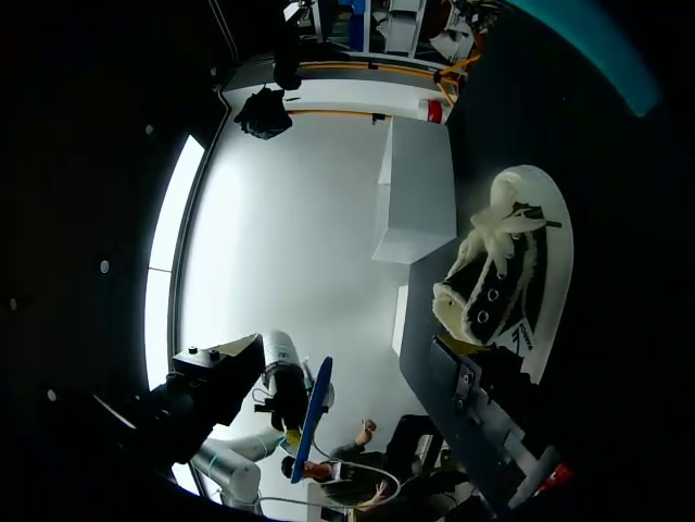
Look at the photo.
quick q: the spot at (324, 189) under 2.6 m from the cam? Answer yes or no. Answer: yes
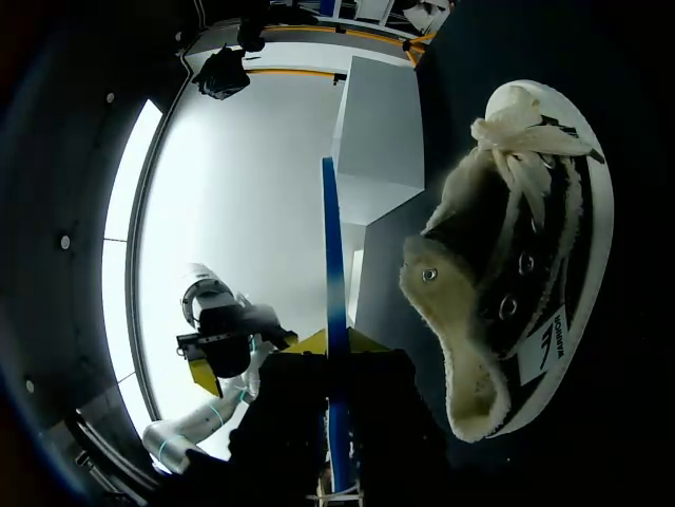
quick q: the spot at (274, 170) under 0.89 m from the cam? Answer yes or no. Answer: no
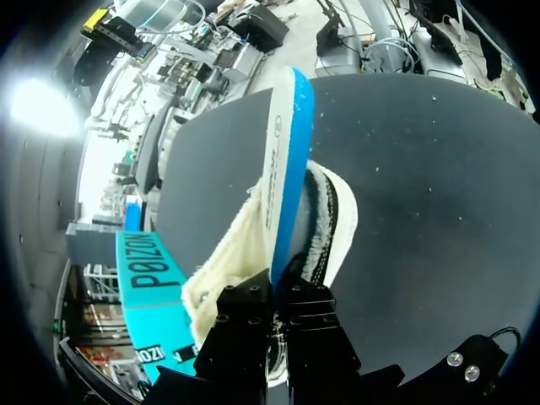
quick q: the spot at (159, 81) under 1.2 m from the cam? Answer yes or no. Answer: no
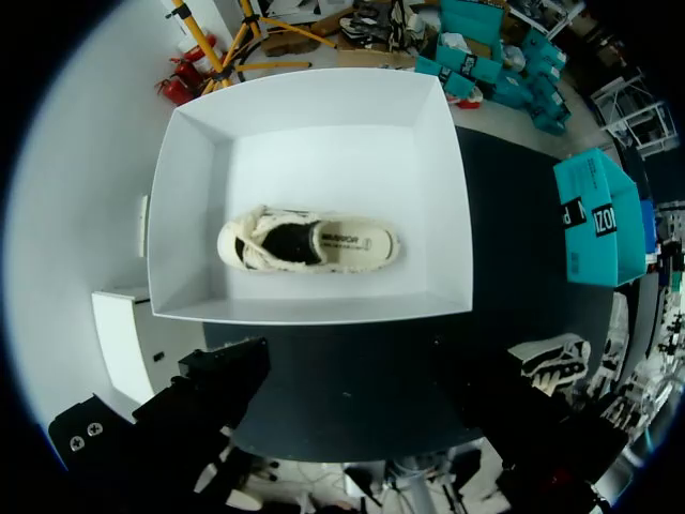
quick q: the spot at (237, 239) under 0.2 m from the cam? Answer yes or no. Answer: no
